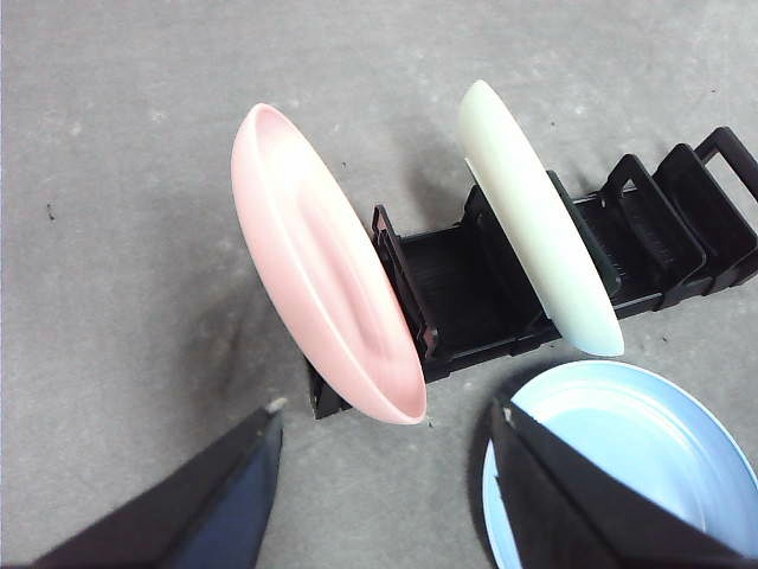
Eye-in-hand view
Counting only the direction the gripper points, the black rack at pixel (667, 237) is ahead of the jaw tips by 0.313 m.
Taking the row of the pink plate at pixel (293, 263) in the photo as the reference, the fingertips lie below it.
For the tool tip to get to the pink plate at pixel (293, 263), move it 0.040 m to the left, 0.002 m up and 0.105 m forward.
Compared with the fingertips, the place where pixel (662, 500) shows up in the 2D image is lower.
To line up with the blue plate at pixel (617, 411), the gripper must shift right.
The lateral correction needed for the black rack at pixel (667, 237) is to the right.
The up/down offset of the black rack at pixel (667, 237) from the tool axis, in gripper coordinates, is 0.045 m down.
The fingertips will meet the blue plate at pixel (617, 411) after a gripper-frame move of 0.171 m to the right, 0.160 m down and 0.242 m forward.
